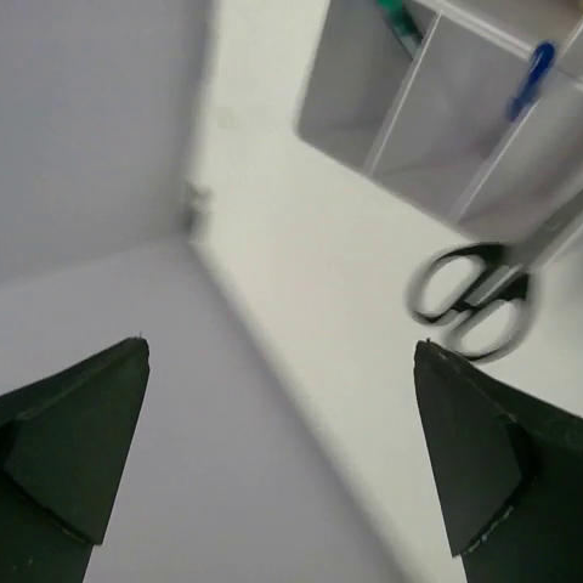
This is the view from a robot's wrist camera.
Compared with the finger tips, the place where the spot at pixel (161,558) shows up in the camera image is lower.
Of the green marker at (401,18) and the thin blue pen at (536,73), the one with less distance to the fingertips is the thin blue pen.
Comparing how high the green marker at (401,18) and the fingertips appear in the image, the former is higher.
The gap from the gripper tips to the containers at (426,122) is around 6.7 inches.
